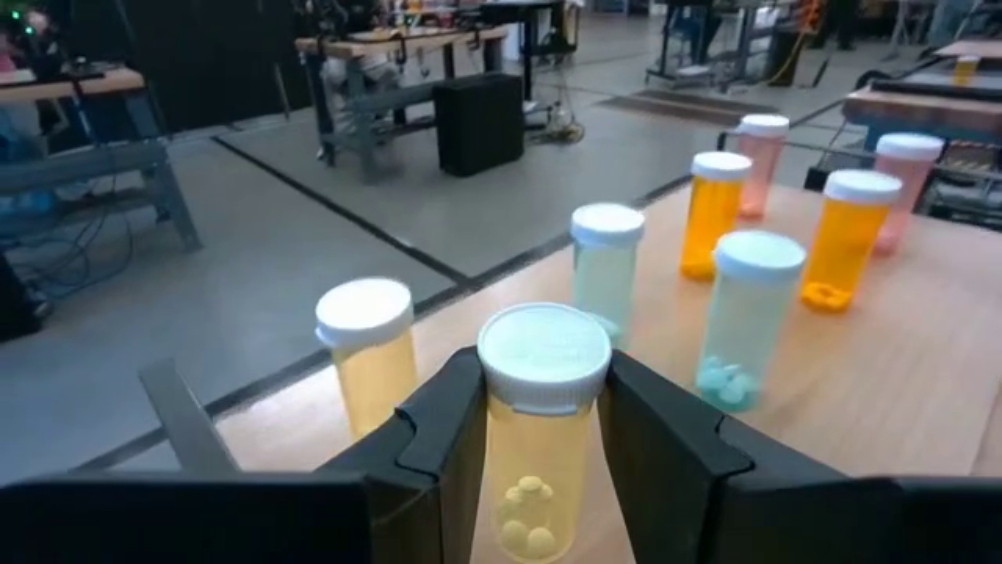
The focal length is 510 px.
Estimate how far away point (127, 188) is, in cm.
271.9
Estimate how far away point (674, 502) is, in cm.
7.1
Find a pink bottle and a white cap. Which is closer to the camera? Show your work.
Pink bottle: pixel (763, 127), depth ≈ 30.0 cm
White cap: pixel (544, 350), depth ≈ 10.1 cm
Comparison: 10.1 < 30.0
Answer: white cap
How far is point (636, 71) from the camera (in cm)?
560.7
